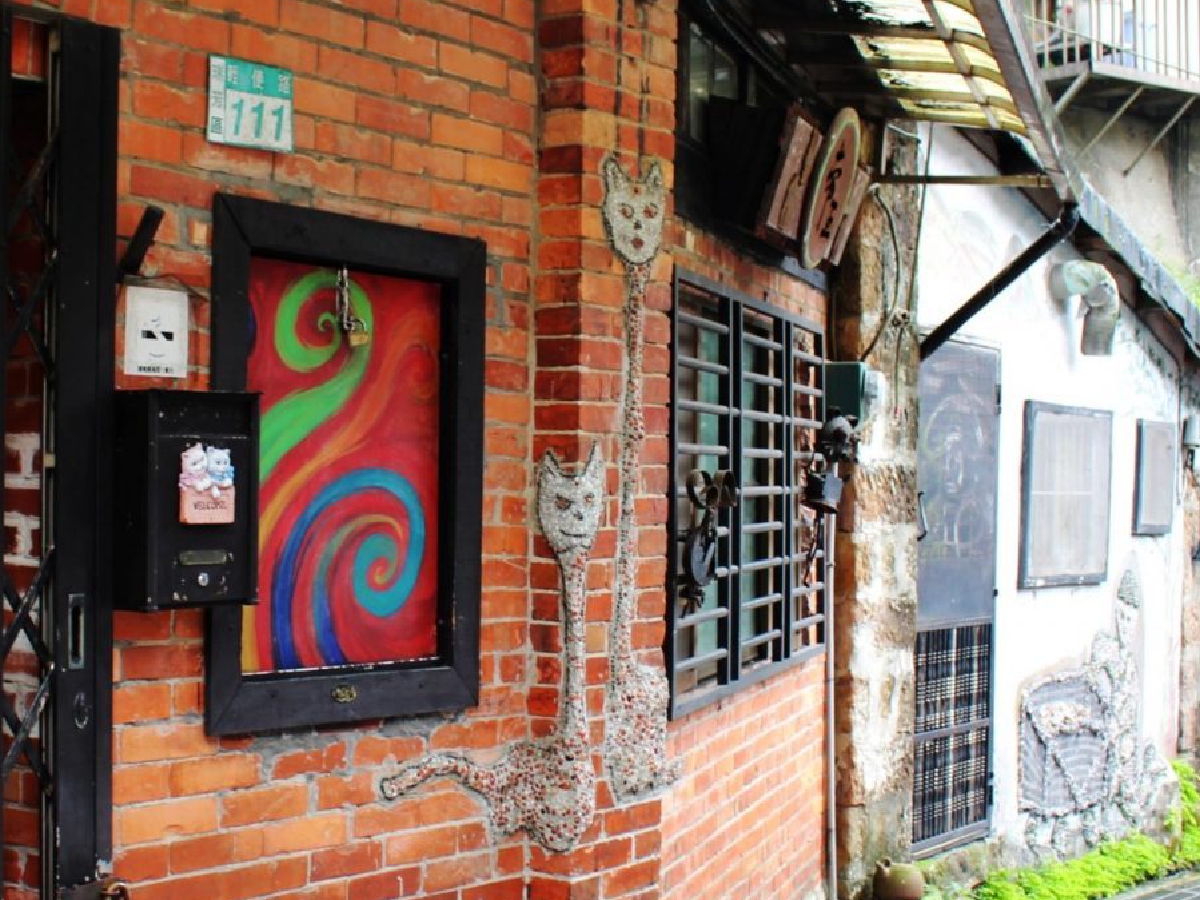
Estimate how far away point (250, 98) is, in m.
4.012
